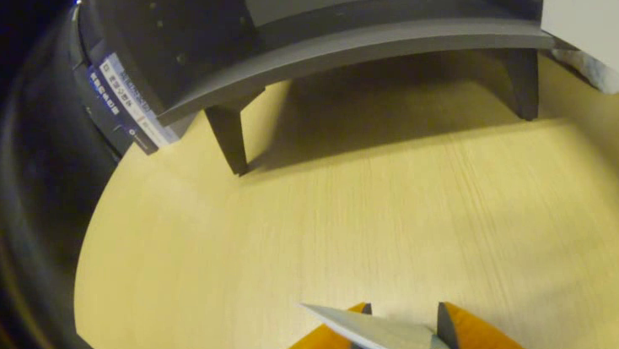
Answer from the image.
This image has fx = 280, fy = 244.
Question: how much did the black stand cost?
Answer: i can't tell its price from the photo.

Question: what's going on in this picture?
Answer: a gripper with orange parts is over a light wood tabletop, facing a low black stand with short legs, with some dark items with printed labels off to the left.

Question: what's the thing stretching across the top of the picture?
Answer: a low black stand or riser with short legs

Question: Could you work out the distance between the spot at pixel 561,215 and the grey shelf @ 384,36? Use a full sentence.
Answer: The real-world distance between the spot at pixel 561,215 and the grey shelf @ 384,36 is approximately 21.8 centimeters.

